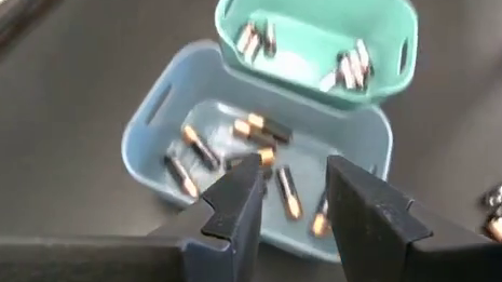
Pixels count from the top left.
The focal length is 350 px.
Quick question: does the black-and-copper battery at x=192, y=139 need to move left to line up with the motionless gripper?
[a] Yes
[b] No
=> b
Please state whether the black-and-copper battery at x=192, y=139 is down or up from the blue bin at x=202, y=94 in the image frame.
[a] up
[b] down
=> b
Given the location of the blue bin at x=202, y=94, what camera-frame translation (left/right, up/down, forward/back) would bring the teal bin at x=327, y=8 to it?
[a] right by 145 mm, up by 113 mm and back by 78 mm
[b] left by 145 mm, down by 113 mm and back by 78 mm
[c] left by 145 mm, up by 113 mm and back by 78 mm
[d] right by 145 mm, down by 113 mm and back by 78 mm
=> b
